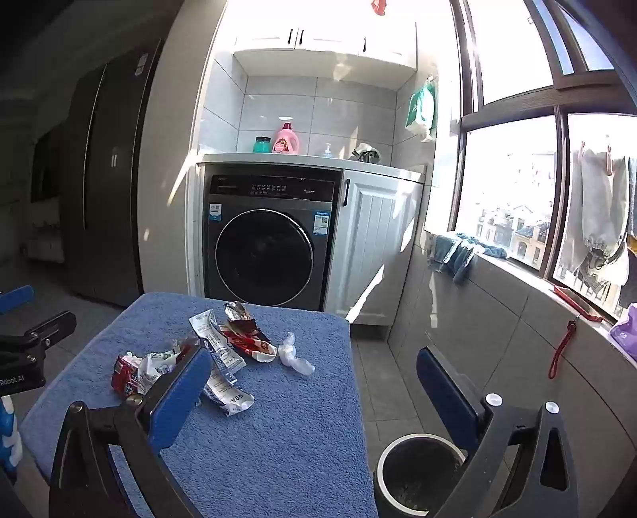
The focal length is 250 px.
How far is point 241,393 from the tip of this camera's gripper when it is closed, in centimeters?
28.4

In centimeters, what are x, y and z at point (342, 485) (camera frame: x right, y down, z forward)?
(3.7, 26.7, 22.9)

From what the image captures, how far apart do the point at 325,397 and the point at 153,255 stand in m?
1.149

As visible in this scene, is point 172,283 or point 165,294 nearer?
point 165,294

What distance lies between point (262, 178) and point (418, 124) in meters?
0.784

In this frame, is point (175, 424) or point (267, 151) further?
point (267, 151)

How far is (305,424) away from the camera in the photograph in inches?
12.90

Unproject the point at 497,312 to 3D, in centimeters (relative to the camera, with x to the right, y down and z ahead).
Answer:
(51.0, 9.6, 53.8)

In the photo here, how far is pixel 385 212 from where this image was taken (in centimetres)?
111.6

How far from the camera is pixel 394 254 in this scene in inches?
46.95

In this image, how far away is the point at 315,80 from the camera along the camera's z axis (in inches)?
53.79

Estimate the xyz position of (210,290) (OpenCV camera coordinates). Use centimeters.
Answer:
(-55.2, 6.7, 121.9)

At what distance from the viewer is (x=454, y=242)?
2.550 ft

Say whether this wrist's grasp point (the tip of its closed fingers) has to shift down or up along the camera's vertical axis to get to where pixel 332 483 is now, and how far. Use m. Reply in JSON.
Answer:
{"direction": "down", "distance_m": 0.228}

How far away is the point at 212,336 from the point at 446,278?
81.8cm

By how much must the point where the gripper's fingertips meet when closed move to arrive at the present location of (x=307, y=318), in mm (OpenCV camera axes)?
(-19, 68, 498)

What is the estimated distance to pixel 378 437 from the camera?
30.27 inches

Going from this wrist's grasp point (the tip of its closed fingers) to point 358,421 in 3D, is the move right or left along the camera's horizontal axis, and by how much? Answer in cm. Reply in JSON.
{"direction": "right", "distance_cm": 7.0}

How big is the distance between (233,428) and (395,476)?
0.554 meters

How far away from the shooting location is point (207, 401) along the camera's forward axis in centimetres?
33.6

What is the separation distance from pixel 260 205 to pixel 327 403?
2.998ft

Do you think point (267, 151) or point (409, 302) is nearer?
point (409, 302)

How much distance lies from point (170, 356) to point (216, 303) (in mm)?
285

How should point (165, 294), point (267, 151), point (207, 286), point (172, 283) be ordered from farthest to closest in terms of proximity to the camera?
point (267, 151) → point (207, 286) → point (172, 283) → point (165, 294)

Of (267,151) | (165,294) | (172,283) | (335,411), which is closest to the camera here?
(335,411)

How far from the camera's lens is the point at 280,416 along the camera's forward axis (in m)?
0.338

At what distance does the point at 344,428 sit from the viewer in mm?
325
